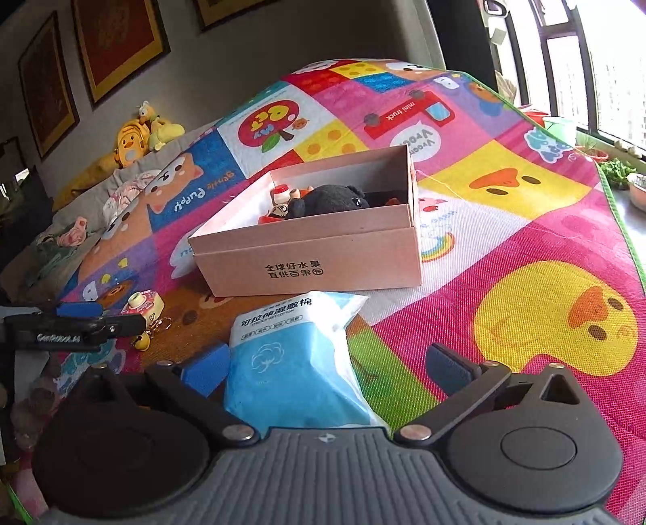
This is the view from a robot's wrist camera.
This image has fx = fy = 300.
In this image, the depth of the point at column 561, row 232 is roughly 217 millimeters.
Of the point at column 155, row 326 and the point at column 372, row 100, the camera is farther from the point at column 372, row 100.
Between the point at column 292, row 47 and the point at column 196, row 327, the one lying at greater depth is the point at column 292, row 47.
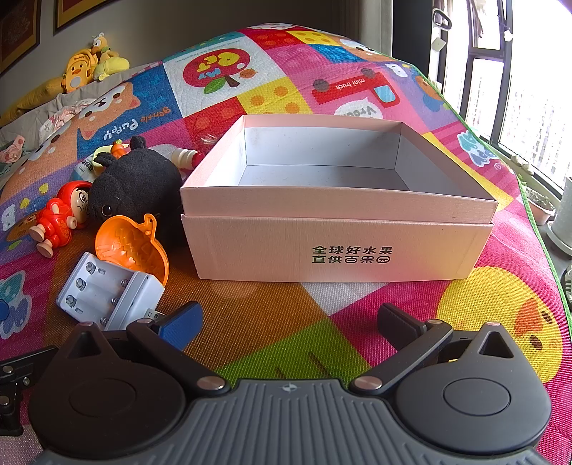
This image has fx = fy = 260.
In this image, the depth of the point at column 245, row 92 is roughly 395 millimeters.
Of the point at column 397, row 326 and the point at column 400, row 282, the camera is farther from the point at column 400, row 282.
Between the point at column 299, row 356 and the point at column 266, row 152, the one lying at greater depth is the point at column 266, row 152.
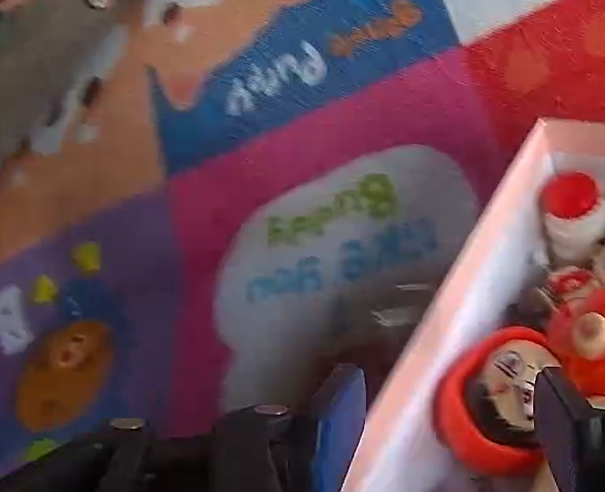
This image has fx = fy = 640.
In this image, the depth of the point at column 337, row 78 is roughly 356 millimeters.
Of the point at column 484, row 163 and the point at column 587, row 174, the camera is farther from the point at column 484, row 163.
